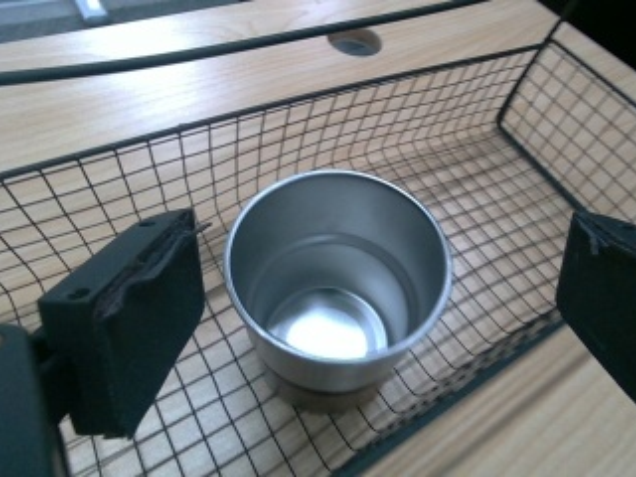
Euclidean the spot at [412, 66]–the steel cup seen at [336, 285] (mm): 232
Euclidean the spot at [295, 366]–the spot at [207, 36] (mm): 308
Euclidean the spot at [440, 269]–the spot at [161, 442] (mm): 138
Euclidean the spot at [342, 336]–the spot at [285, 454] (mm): 59
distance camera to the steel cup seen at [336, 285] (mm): 227
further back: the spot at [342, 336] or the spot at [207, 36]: spot at [207, 36]
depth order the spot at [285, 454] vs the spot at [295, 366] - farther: spot at [285, 454]
